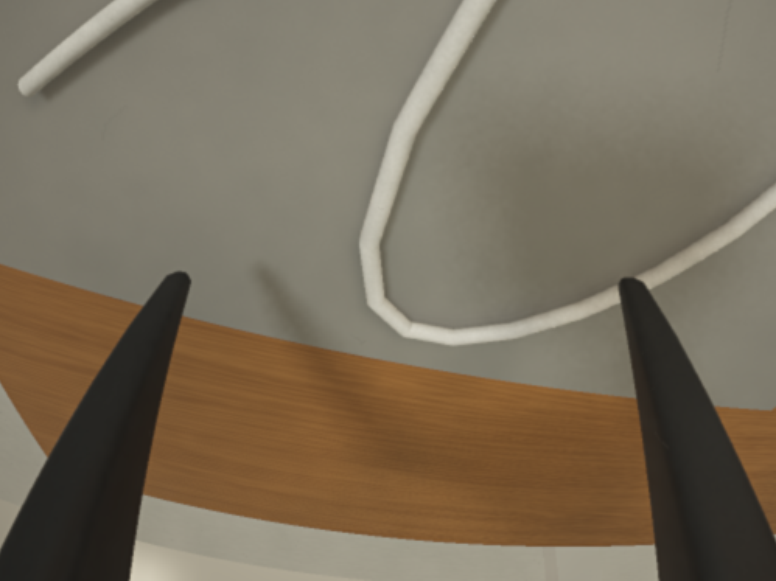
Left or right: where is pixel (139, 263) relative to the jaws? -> left
